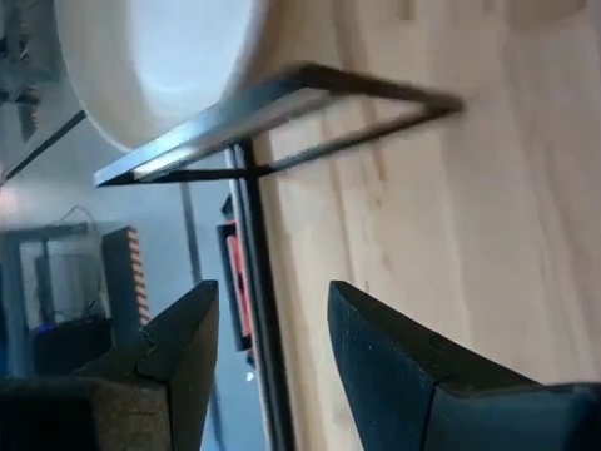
How far is it from the fingertips to the off-white plate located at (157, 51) (centimeters)? Reply in plain English. About 24 cm.
